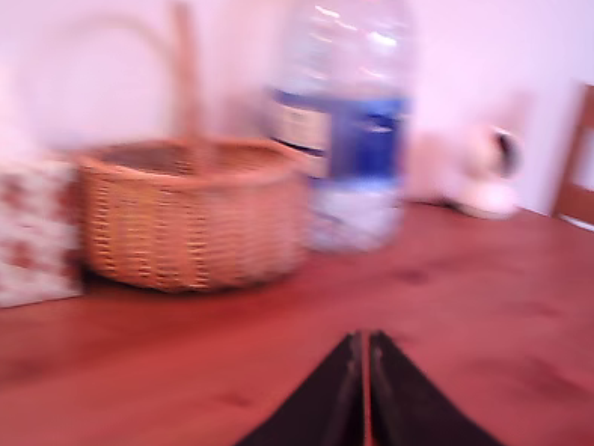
- I'd like the distance from the camera to the surface at (195,312). Reply in plain English.
- Around 0.600 metres.
- What's the range from the camera to the surface at (12,300)? Reply in plain English.
- 0.635 metres from the camera.
- What's the distance between the surface at (575,64) and the surface at (195,312)? Reply in plain English.
- approx 0.790 metres
